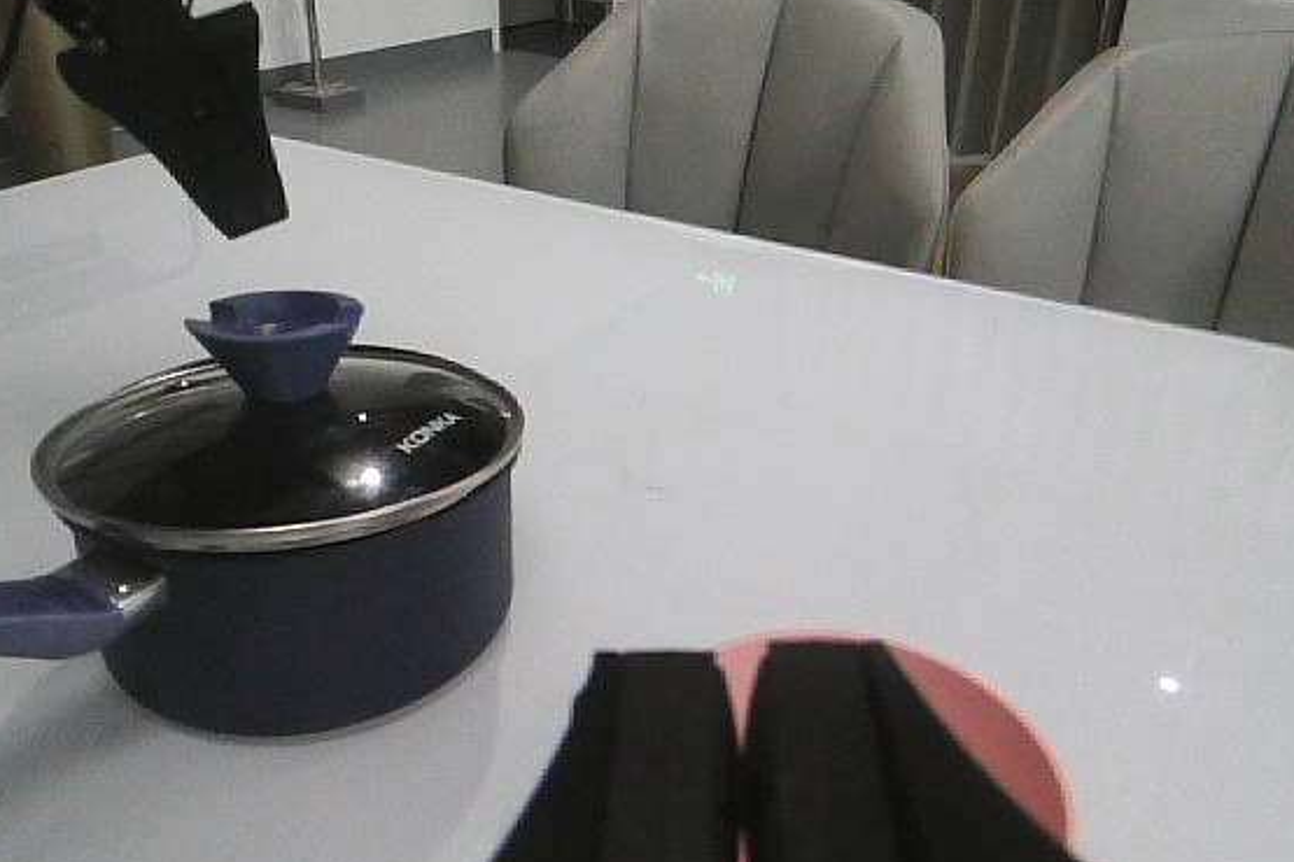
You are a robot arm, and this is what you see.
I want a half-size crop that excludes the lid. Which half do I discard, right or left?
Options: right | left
left
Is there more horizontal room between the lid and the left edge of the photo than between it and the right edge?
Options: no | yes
no
